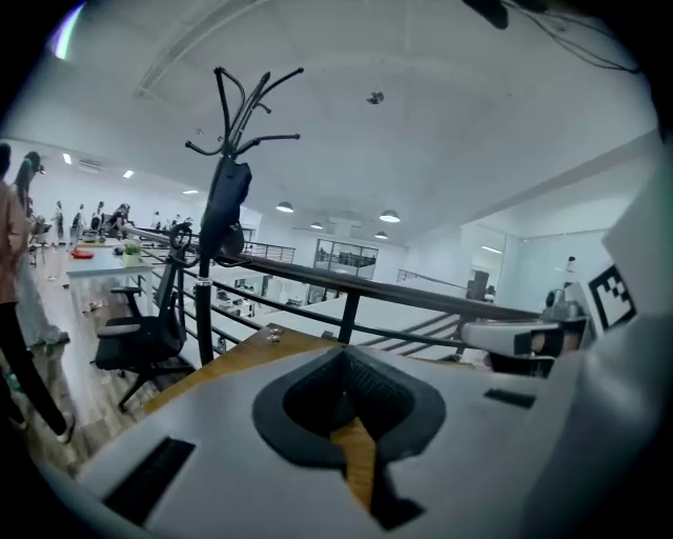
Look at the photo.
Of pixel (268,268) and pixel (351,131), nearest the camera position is pixel (268,268).
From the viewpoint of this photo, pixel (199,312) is 38.1 cm away.
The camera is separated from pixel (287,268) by 77.5 cm.
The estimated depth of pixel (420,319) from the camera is 216.4 cm.
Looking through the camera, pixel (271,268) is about 78.8 cm away.
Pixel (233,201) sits 34.3 cm from the camera.
